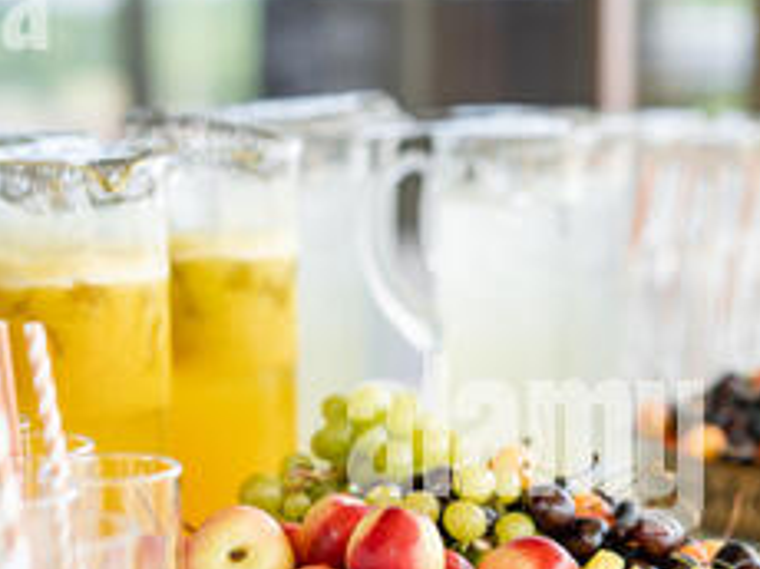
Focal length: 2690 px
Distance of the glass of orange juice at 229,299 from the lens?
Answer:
1.6 metres
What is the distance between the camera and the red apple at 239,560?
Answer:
1.3 metres
